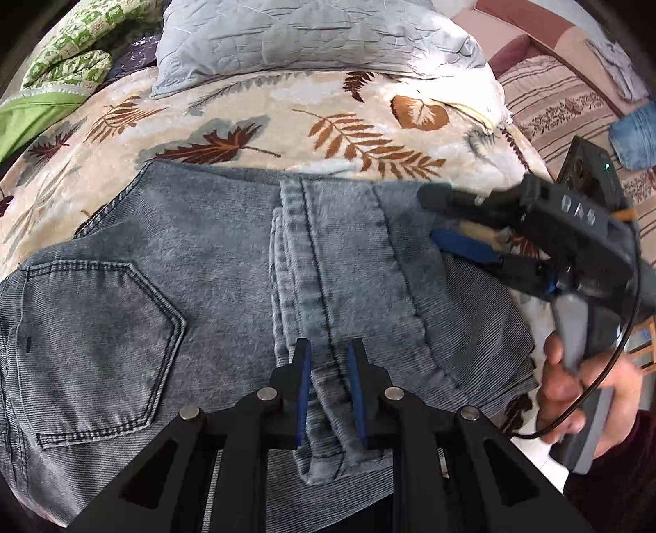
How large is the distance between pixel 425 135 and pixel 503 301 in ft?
0.827

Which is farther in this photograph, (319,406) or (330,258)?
(330,258)

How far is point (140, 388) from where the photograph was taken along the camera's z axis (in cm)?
9.4

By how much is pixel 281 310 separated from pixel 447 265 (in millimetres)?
122

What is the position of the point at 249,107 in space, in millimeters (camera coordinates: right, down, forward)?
(-98, -220, 251)

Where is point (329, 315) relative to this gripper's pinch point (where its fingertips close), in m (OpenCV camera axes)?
(0.002, -0.017, -0.001)

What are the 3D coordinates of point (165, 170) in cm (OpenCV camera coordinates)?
(-11.9, -8.2, 14.4)

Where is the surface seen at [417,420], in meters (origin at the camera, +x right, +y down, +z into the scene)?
(0.028, 0.042, 0.065)

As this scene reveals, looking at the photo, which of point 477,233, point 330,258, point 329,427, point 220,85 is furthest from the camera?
point 220,85

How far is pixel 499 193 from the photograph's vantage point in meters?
0.101

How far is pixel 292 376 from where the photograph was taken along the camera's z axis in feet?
0.300

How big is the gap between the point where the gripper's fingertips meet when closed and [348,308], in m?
0.024

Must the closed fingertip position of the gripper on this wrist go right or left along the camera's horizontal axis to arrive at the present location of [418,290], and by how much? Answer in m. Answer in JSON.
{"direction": "right", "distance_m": 0.057}

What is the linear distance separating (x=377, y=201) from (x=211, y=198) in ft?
0.375

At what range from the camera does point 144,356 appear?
103 mm

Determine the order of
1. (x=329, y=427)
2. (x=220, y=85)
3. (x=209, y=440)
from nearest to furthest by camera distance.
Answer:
(x=209, y=440) → (x=329, y=427) → (x=220, y=85)

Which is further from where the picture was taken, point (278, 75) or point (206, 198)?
point (278, 75)

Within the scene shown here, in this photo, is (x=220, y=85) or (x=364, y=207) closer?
(x=364, y=207)

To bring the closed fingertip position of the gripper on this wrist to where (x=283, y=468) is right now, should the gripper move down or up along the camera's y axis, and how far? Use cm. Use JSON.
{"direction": "down", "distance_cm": 5.5}

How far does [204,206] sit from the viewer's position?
0.152 meters

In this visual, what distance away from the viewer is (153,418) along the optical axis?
3.47 inches

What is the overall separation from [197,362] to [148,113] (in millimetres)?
361

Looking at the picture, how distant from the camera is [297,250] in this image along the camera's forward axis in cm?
14.1

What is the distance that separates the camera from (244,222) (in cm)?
15.5

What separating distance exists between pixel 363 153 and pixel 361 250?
150 mm

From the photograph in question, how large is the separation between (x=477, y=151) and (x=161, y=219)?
0.360m

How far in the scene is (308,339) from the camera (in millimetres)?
123
